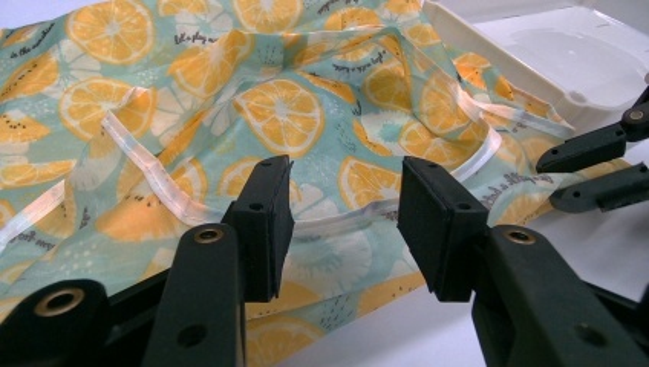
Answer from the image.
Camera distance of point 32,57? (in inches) 8.5 in or so.
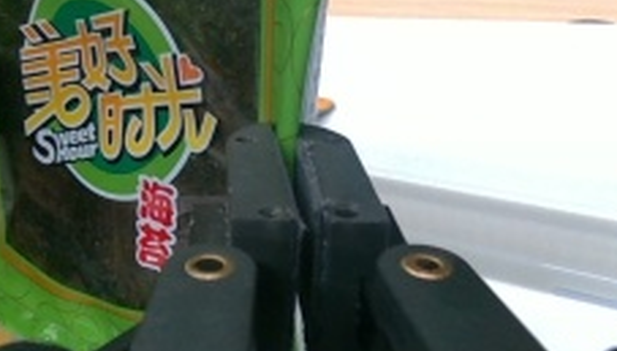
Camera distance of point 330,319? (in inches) 3.1 in or so.
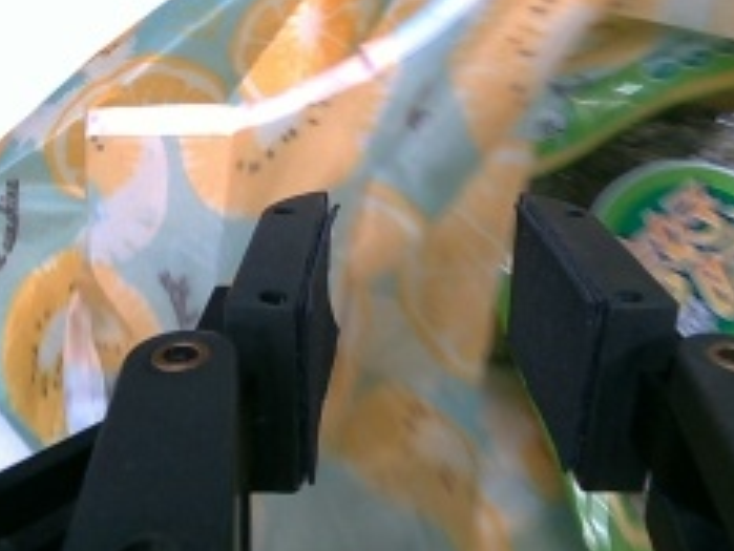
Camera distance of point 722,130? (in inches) 6.8 in or so.
